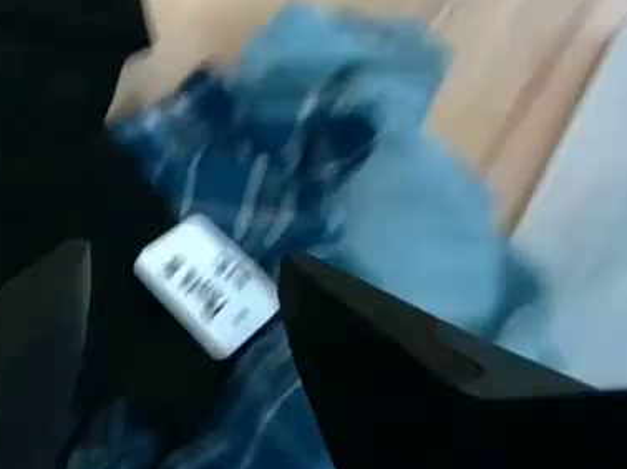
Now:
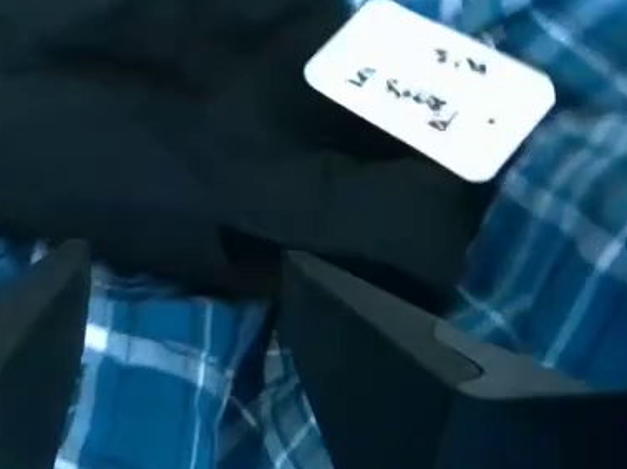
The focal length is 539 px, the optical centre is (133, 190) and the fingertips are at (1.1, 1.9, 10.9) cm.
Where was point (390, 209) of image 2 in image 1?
[171, 363]
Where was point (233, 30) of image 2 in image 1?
[97, 213]
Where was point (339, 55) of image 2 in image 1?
[164, 248]
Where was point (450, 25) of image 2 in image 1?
[237, 243]
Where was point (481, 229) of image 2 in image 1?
[227, 388]
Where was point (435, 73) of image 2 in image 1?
[219, 274]
